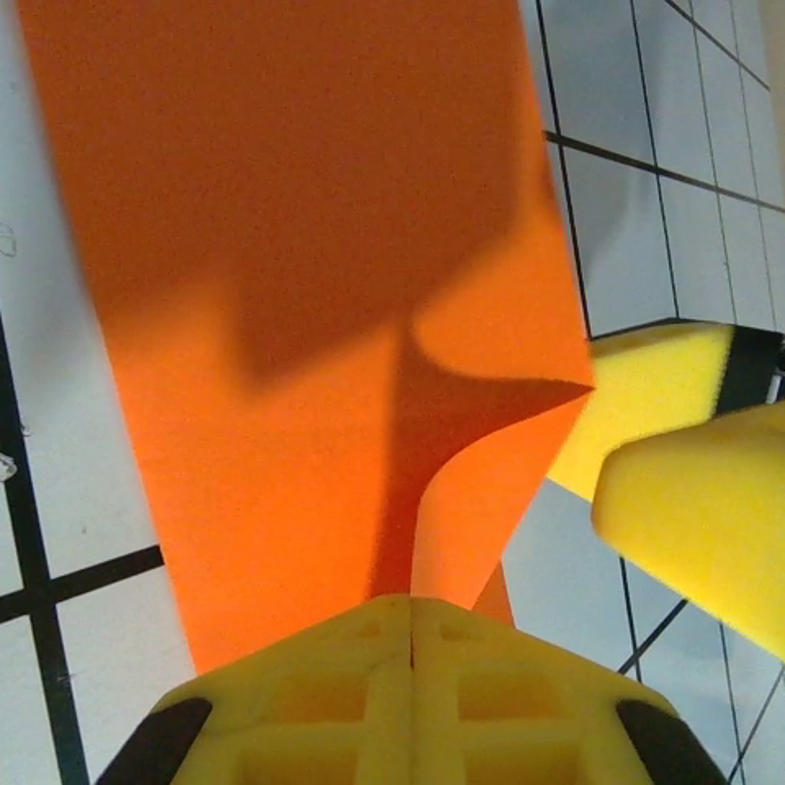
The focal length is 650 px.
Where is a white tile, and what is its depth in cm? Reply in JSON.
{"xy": [123, 636], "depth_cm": 10.9}
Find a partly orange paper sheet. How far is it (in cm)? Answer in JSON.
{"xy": [308, 195], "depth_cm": 12.2}
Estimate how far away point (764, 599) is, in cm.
8.4
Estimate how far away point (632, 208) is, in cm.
28.7
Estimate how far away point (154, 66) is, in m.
0.11
